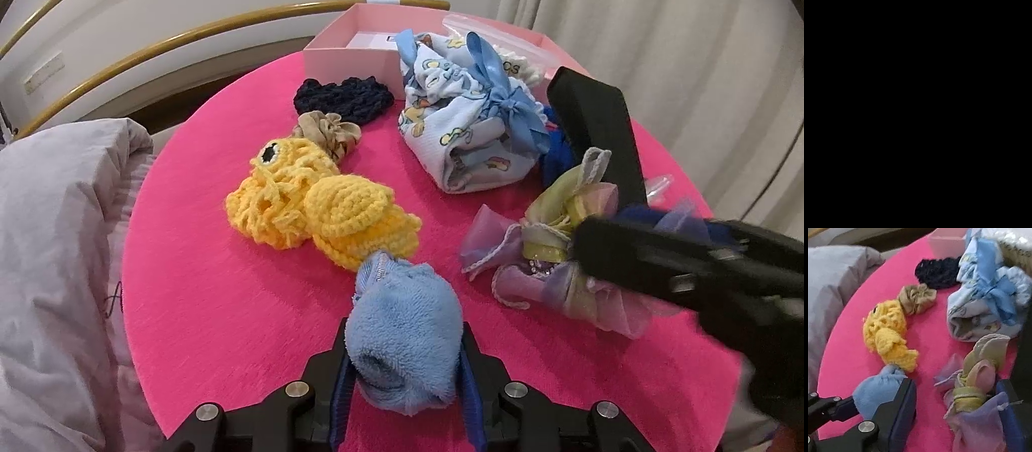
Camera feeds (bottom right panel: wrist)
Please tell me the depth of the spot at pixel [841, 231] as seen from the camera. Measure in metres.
1.713

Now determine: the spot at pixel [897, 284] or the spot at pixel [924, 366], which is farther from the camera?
spot at pixel [897, 284]

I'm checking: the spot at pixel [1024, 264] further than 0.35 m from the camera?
no

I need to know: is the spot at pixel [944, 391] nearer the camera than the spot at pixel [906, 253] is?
yes

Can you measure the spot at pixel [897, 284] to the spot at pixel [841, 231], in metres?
1.763

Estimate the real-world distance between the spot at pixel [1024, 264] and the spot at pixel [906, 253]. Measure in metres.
0.257

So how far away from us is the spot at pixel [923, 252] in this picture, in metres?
0.371

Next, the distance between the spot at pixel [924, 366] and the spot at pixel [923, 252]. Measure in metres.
0.235

